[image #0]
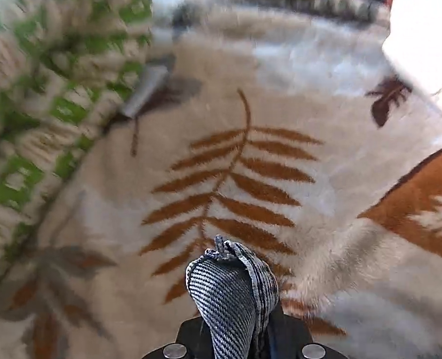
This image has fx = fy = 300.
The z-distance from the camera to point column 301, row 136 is 204 mm.
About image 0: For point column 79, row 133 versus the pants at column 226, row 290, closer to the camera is the pants at column 226, row 290.
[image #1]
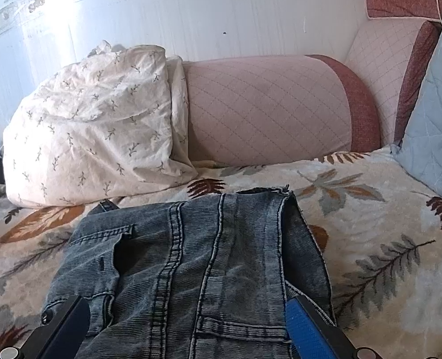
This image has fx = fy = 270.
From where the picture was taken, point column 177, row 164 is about 441 mm away.
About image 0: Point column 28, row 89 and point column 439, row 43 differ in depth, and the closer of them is point column 439, row 43.
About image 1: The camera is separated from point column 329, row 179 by 440 mm.
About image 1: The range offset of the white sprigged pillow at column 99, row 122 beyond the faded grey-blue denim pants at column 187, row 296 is 237 mm.
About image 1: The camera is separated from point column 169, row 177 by 441 mm.
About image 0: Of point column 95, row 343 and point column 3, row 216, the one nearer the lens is point column 95, row 343.
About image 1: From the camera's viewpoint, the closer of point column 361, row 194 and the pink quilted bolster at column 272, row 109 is point column 361, row 194.
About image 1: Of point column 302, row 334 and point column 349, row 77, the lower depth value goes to point column 302, row 334.
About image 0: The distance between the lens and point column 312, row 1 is 262 mm.
